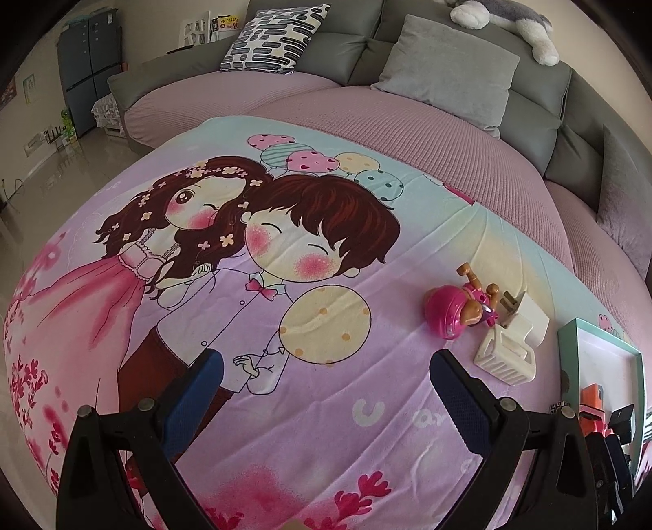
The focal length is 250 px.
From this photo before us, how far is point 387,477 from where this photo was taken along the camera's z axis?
120 mm

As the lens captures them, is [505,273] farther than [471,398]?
Yes

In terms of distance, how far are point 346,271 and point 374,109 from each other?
45.3 cm

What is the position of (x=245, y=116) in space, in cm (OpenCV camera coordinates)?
(-14.9, -30.9, 38.2)

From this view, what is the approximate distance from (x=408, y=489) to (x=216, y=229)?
0.26m

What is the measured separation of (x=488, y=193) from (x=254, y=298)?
1.232ft

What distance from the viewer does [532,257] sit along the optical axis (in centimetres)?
24.1

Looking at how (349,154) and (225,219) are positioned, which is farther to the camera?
(349,154)

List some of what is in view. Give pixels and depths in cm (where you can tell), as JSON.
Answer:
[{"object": "dark cabinet", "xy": [85, 77]}, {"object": "toy", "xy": [448, 312], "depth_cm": 15.4}]

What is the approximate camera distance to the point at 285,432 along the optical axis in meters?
0.13

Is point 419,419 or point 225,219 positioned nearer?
point 419,419

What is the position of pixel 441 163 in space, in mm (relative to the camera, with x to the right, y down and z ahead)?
(190, -192, 346)

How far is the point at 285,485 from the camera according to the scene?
4.43 inches

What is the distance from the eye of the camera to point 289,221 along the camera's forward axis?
0.22 meters

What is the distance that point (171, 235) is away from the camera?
206 millimetres

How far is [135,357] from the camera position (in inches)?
5.57

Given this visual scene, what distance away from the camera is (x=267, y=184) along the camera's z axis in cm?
24.5
